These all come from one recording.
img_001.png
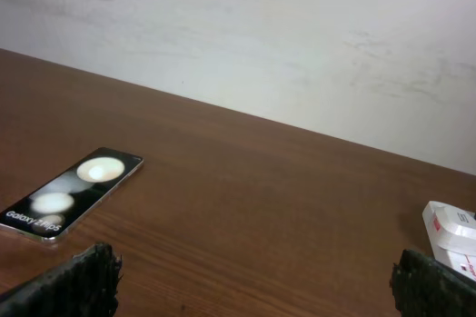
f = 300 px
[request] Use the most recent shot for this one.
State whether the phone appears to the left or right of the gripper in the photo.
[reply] left
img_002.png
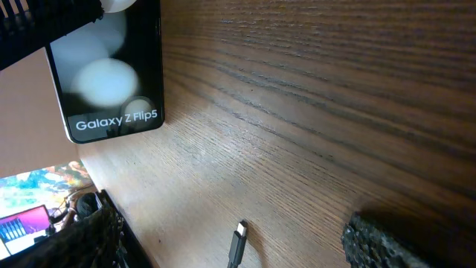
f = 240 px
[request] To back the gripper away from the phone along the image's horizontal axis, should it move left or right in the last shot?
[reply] right
